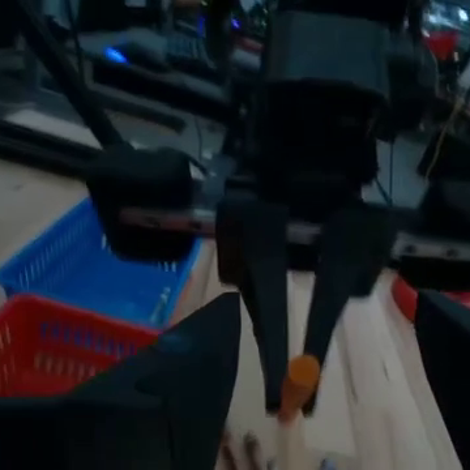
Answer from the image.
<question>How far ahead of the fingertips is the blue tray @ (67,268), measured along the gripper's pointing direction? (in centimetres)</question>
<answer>~23.1 cm</answer>
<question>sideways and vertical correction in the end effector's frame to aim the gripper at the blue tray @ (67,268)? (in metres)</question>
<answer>0.200 m to the left / 0.095 m down</answer>
